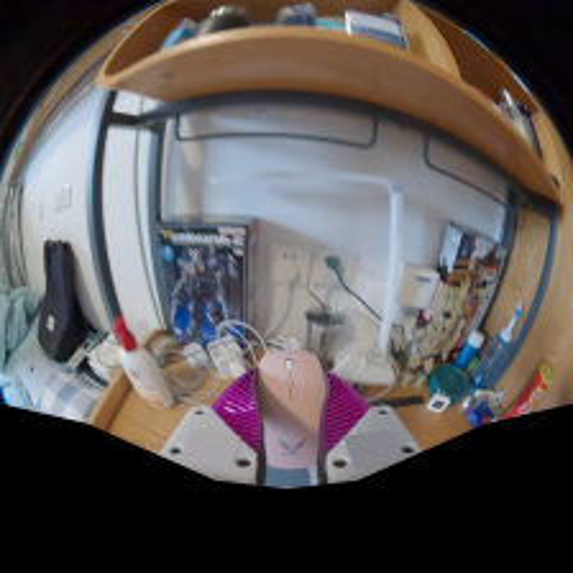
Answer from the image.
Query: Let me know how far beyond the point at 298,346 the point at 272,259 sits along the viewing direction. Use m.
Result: 0.072 m.
